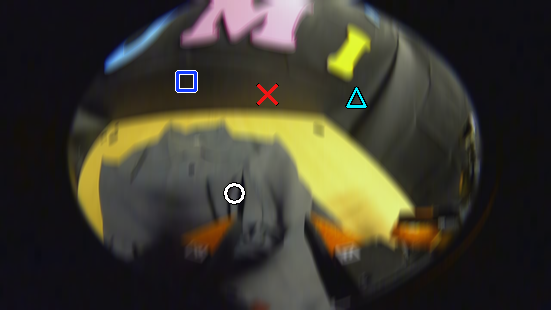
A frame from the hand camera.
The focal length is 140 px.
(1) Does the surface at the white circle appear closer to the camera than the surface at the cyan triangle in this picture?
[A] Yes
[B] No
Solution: [A] Yes
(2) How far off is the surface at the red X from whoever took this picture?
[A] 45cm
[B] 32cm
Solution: [A] 45cm
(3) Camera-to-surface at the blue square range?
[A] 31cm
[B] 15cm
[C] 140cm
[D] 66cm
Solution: [A] 31cm
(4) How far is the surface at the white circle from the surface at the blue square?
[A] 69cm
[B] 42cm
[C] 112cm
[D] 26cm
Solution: [B] 42cm
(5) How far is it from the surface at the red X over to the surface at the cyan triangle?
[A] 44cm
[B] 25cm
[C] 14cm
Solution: [A] 44cm
